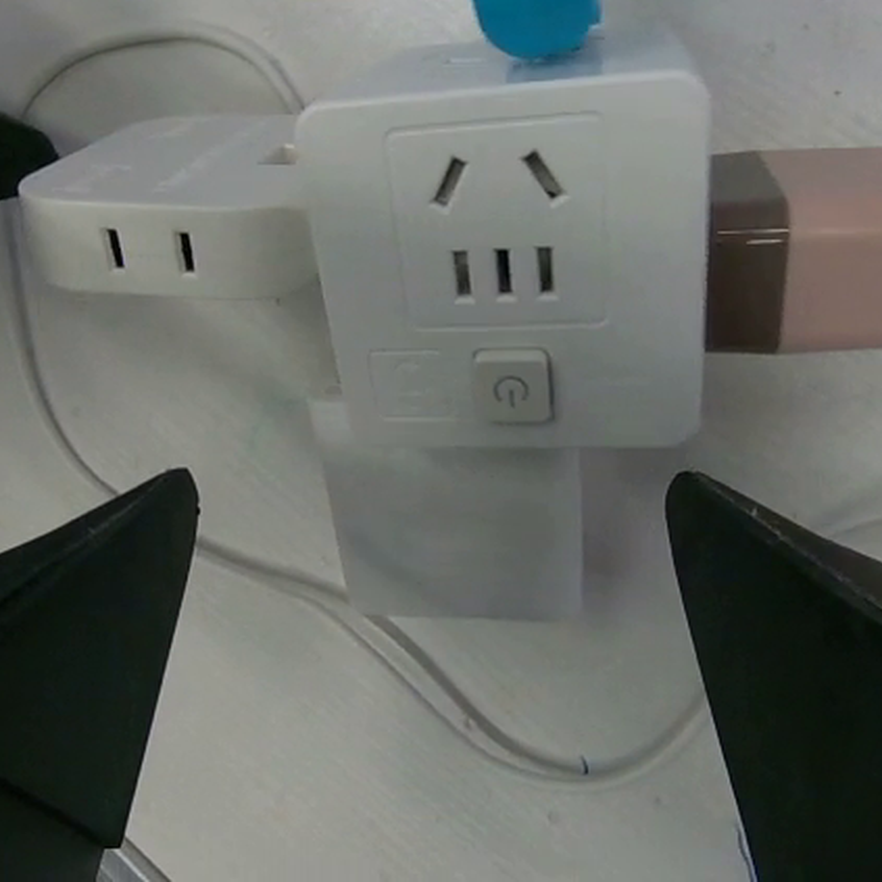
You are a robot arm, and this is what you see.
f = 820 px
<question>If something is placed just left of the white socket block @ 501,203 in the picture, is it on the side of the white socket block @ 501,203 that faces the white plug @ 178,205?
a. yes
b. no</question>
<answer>a. yes</answer>
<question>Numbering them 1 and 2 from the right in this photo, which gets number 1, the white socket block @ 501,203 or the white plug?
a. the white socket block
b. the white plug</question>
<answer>a. the white socket block</answer>
